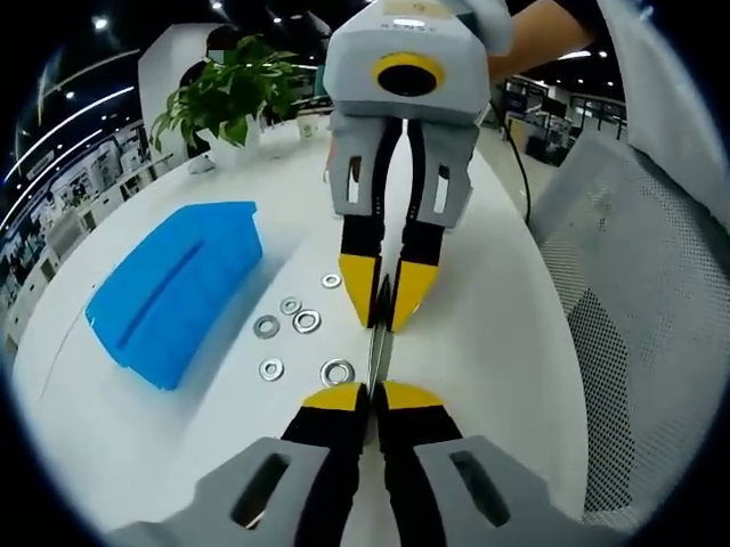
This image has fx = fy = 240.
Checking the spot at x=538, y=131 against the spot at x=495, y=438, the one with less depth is the spot at x=495, y=438.
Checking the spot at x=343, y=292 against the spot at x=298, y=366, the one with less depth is the spot at x=298, y=366.
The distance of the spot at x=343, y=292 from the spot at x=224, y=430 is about 12.7 cm.
